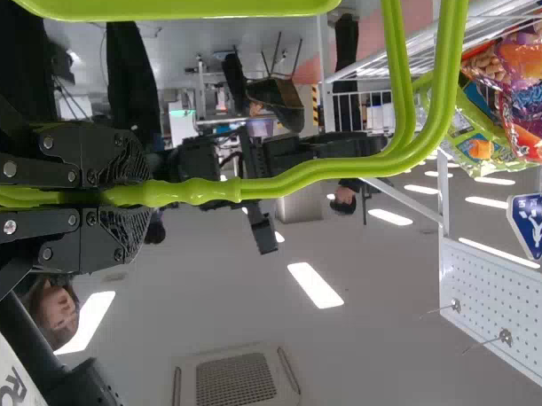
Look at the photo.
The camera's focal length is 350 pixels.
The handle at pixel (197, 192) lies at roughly 0.150 metres from the camera.
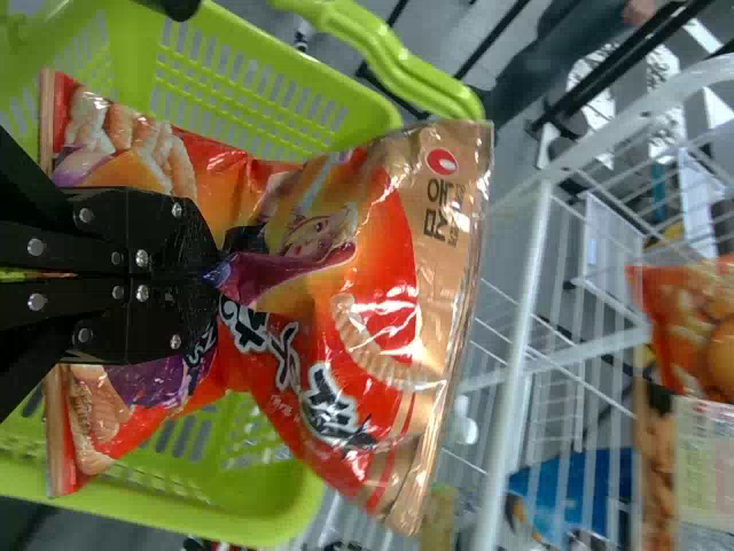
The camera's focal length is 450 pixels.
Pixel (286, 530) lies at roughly 0.216 metres from the camera.
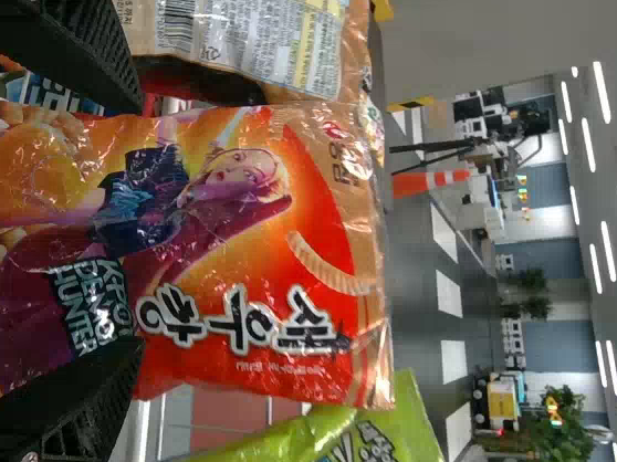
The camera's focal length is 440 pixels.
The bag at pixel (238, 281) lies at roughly 0.192 metres from the camera.
